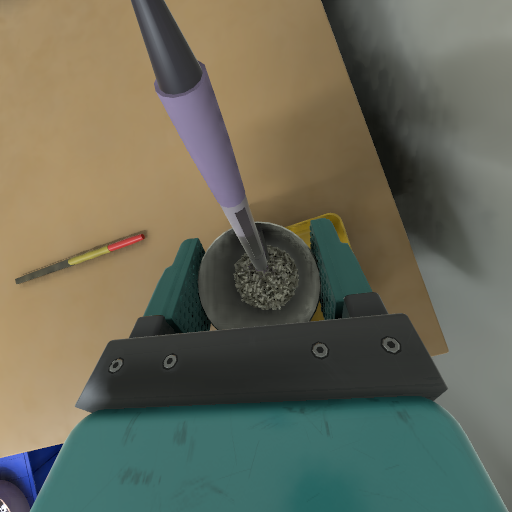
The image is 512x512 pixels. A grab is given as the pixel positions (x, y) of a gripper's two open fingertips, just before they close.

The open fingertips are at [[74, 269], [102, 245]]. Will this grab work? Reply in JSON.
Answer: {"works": false, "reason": "slips"}

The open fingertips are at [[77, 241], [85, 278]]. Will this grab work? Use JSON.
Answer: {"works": true}

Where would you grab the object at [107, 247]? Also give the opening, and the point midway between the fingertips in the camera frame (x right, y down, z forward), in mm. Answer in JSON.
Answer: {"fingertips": [[75, 247], [82, 272]], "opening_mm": 32, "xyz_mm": [-220, 5, 271]}

